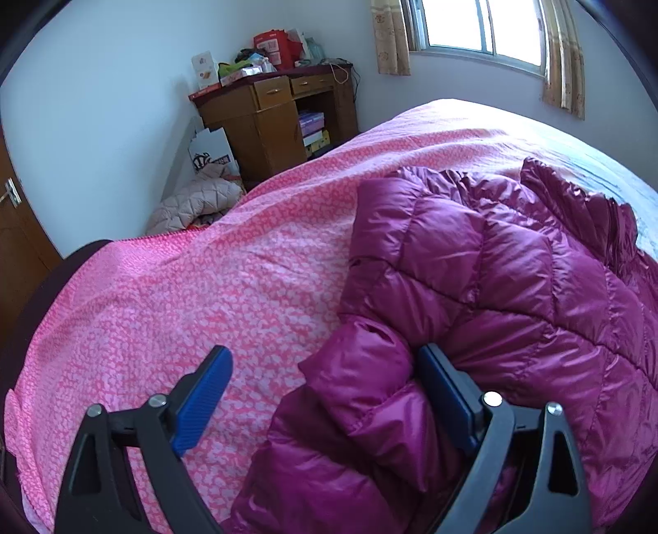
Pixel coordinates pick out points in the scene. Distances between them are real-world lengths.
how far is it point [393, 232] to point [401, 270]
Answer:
About 2.0 centimeters.
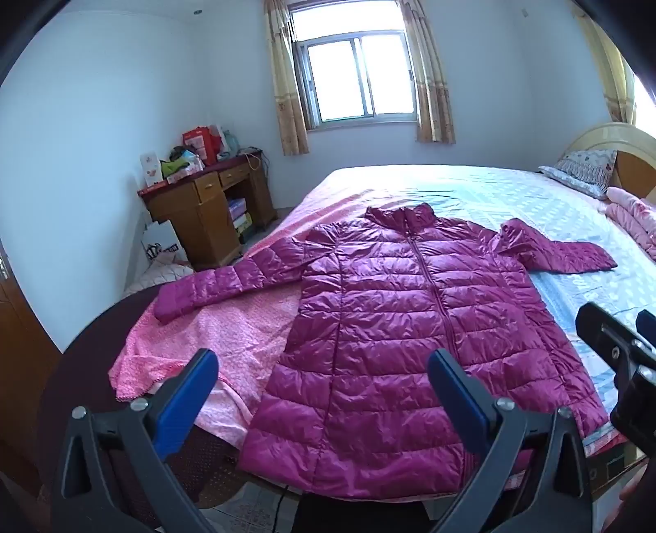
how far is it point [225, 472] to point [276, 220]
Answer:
About 237.4 centimeters.
